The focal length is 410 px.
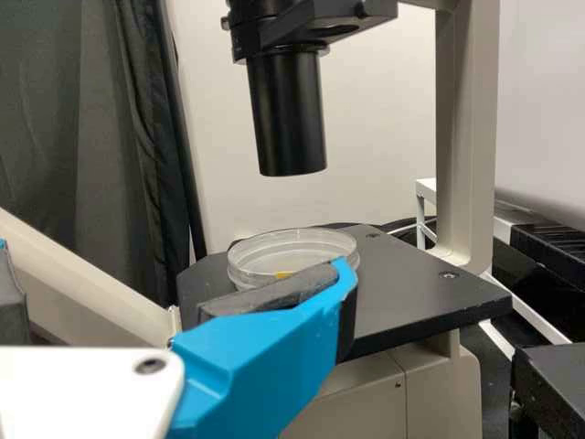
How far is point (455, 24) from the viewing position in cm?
28.0

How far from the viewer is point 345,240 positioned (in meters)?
0.306

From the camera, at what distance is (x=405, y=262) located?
29.6 cm

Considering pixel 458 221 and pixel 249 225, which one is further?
pixel 249 225

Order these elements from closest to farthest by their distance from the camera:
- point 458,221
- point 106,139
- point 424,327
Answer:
1. point 424,327
2. point 458,221
3. point 106,139

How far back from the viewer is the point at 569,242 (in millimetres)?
345

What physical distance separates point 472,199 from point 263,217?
0.934 metres

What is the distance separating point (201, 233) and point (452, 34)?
999 millimetres

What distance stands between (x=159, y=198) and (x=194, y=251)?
0.187m

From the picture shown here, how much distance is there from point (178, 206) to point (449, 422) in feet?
3.228

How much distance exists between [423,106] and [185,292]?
3.290 feet

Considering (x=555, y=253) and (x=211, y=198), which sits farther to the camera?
(x=211, y=198)

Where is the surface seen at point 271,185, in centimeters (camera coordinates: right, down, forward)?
(-5.2, -8.9, 117.9)

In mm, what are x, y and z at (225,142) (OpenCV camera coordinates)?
(-179, -207, 1152)

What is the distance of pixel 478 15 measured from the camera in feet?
0.879

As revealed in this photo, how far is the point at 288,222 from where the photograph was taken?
1212 mm

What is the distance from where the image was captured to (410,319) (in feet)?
0.729

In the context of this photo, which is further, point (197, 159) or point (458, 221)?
point (197, 159)

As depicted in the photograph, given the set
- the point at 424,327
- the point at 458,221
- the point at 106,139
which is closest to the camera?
the point at 424,327

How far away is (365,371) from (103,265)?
37.19 inches

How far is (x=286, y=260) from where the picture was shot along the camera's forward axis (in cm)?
29.5

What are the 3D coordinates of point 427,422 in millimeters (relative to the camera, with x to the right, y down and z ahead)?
(94, 140, 281)

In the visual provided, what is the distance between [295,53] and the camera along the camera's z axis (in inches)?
9.42
